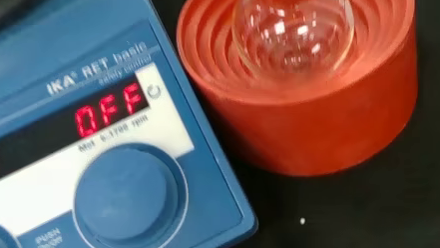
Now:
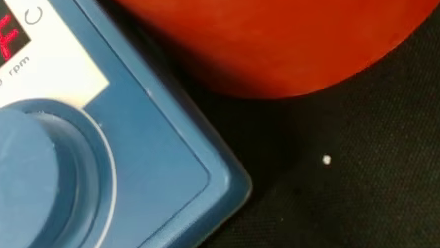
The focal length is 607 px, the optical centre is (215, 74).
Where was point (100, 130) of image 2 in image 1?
[183, 173]
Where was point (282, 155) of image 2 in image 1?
[276, 211]
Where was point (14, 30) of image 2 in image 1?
[138, 96]
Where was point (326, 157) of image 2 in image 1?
[302, 219]
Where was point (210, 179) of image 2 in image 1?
[242, 219]
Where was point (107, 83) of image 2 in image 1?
[193, 147]
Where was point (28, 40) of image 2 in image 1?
[147, 105]
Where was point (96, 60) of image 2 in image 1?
[188, 131]
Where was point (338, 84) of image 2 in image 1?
[318, 177]
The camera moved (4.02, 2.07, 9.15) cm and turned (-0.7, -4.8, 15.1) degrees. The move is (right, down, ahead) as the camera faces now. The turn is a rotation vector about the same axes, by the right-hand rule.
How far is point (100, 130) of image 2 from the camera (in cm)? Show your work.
Match in image 1: (183, 173)
Lens distortion: small
Without the rotation = (183, 173) rotated by (0.7, 4.8, -15.1) degrees = (259, 164)
Shift in x = 259 − 100 = 159 px
Pixels from centre = 259 − 215 = 44 px
Depth = (focal length × move right − pixels from centre × move ahead) / shift = (607 × 4.02 − 44 × 9.15) / 159 = (2440.14 − 402.6) / 159 = 2037.54 / 159 = 12.8 cm
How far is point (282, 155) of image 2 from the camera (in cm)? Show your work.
Match in image 1: (276, 211)
Lens distortion: small
Without the rotation = (276, 211) rotated by (0.7, 4.8, -15.1) degrees = (360, 178)
Shift in x = 360 − 282 = 78 px
Pixels from centre = 360 − 215 = 145 px
Depth = (focal length × move right − pixels from centre × move ahead) / shift = (607 × 4.02 − 145 × 9.15) / 78 = (2440.14 − 1326.75) / 78 = 1113.39 / 78 = 14.3 cm
